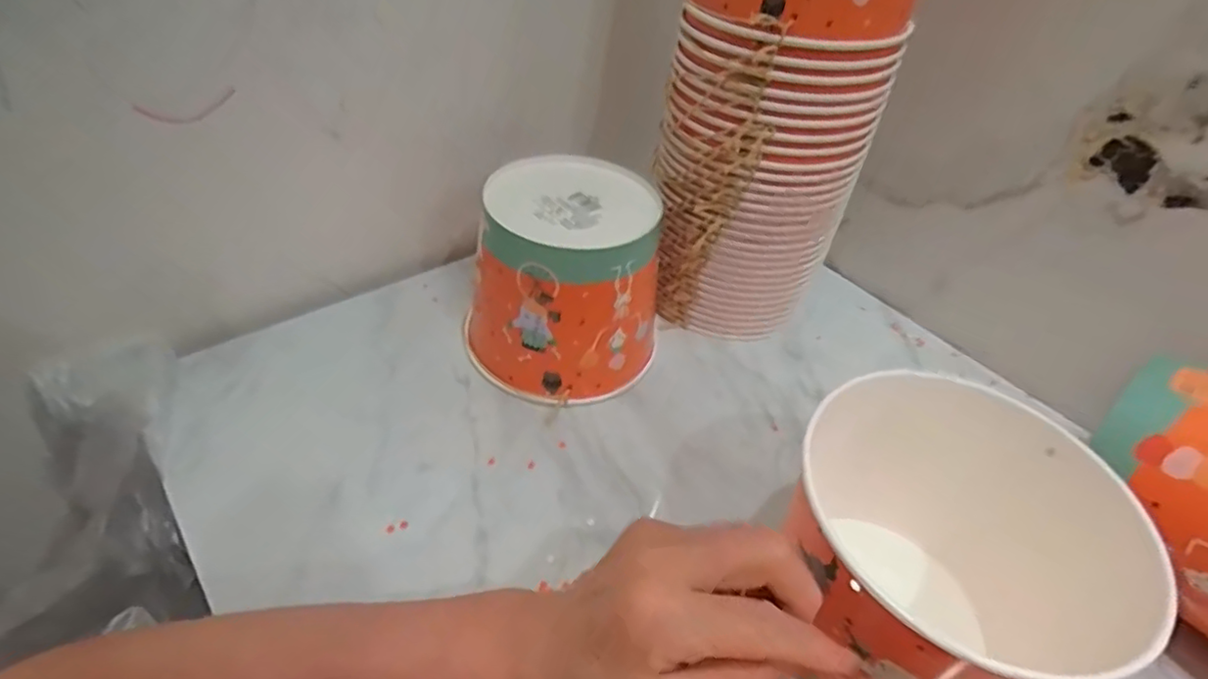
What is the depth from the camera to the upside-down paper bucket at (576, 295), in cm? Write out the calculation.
Edges: (563, 155), (563, 405)
Actual size parallel to the image plane ≈ 19.6 cm
Size in the image = 405 - 155 = 250 px
Focal length ≈ 630 px
Distance from the camera = focal length × actual size / size in the image = 630 × 19.6 / 250 = 49.4 cm
